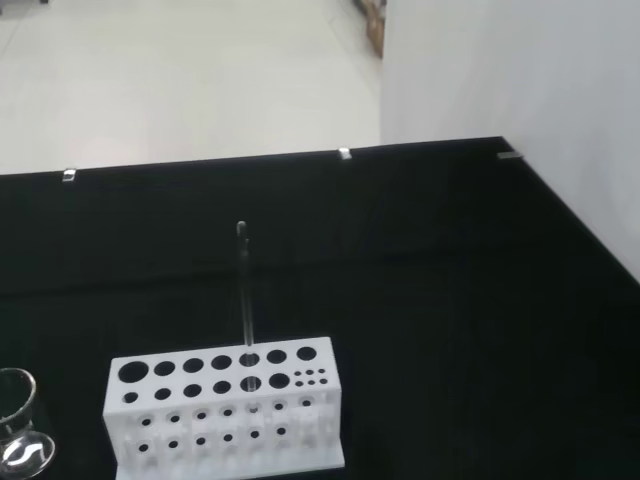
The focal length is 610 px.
Relative to the camera, the spot at pixel [467, 224] sits at a depth of 100.3 cm.
The distance between the lens and the rack at [226, 409] is 61.1 cm.
The real-world distance between the spot at pixel [300, 216] and the rod at [245, 300] is approximately 42.4 cm.
In this image, the depth of the spot at pixel [132, 17] is roughly 386.7 cm.
